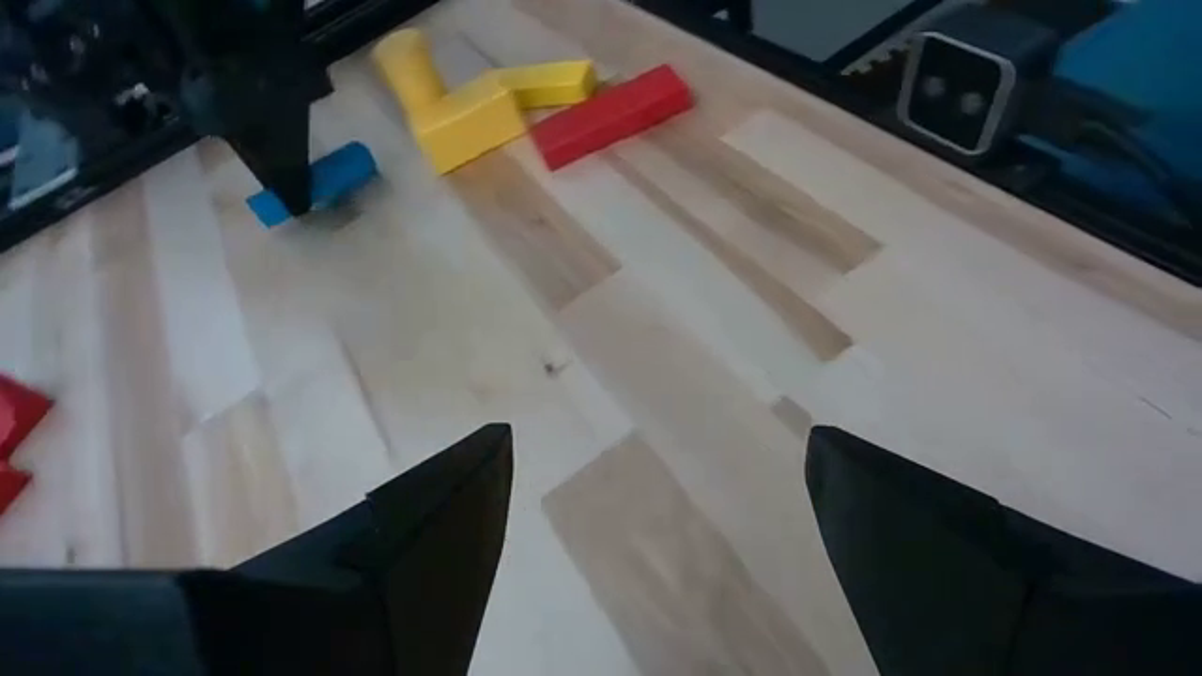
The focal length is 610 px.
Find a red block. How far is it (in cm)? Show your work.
Position in the image: (641, 102)
Edge pixels: (538, 147), (684, 83)
Span in pixels = sqrt((684 - 538)^2 + (147 - 83)^2) = 159 px
Real span ≈ 8.7 cm
Depth = focal length * real span / span in pixels = 610 * 8.7 / 159 = 33.4 cm
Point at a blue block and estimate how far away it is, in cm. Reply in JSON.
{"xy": [344, 169], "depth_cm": 36.9}
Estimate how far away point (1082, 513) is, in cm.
18.1
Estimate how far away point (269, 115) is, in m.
0.265
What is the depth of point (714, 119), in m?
0.331
